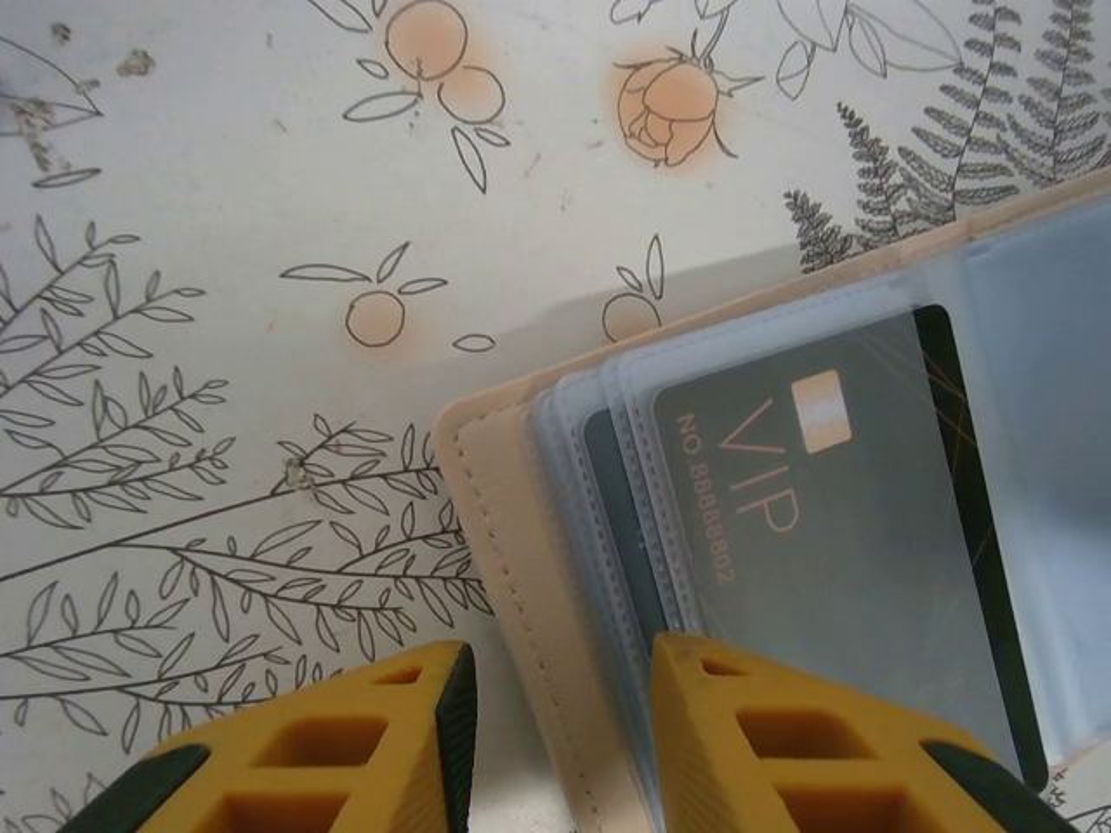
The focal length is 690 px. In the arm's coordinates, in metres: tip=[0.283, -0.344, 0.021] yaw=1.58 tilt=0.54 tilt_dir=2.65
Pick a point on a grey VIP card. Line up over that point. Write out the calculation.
Grey VIP card: at (834, 538)
Where the gripper would land: (554, 662)
Offset right in the image ≈ 0.042 m
Offset up in the image ≈ 0.016 m
Image right, in the arm's axes = (cos(yaw), sin(yaw)) = (cos(1.58), sin(1.58)) = (-0.009, 1.000)
Image up, in the arm's axes = (-sin(yaw), cos(yaw)) = (-1.000, -0.009)
Move = offset right × image right + offset up × image up = 0.042 × (-0.009, 1.000) + 0.016 × (-1.000, -0.009) = (-0.016, 0.042) m
Target = tip + move = (0.283, -0.344) + (-0.016, 0.042) = (0.267, -0.302) m
Distance to move = √((-0.016)² + 0.042²) = 0.045 m
Lined up already (within 0.02 m)? 0.045 ≥ 0.02, so no
